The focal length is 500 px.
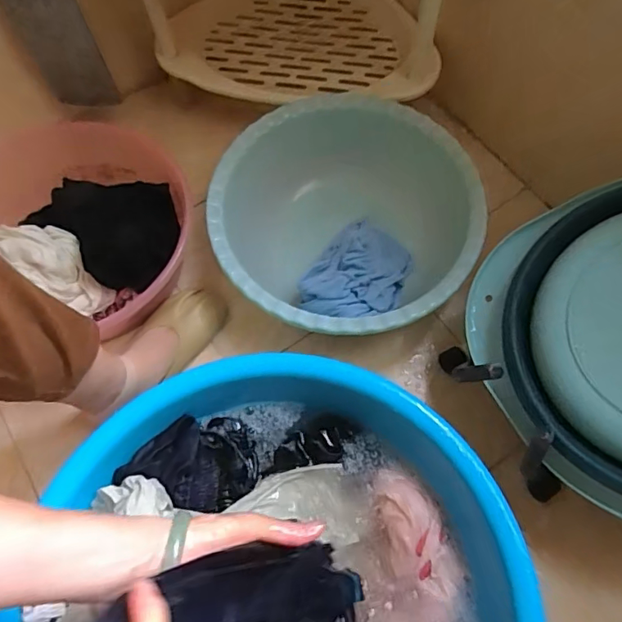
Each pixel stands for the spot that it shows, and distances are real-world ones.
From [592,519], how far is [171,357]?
1.884 feet

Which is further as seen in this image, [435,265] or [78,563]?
[435,265]

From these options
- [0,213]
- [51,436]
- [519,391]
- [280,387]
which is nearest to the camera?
[519,391]

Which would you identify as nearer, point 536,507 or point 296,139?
point 536,507

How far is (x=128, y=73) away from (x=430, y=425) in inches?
31.77

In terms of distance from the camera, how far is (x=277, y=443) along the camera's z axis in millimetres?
607

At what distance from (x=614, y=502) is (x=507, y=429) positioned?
185mm

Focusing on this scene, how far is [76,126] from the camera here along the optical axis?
30.32 inches

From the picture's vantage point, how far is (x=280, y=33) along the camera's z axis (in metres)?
0.889

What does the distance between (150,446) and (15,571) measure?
0.848 ft

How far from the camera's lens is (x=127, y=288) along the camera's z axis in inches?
27.91

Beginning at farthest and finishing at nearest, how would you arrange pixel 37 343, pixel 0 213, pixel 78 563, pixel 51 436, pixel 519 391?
pixel 0 213
pixel 51 436
pixel 519 391
pixel 37 343
pixel 78 563

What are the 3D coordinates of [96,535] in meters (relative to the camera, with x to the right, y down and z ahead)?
(-0.145, 0.152, 0.347)

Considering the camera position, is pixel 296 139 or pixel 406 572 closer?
pixel 406 572

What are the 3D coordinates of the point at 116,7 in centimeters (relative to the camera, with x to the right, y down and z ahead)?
(-31.0, -48.4, 80.3)

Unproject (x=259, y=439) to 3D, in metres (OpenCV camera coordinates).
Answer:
(-0.062, 0.153, 0.608)

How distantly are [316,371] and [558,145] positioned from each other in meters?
0.545

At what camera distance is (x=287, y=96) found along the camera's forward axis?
0.809 m

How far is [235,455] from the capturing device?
1.918 feet

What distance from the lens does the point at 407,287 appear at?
765mm

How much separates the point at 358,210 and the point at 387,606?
53.3 centimetres

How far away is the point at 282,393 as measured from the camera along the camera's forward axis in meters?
0.600

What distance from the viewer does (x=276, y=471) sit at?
1.945 ft
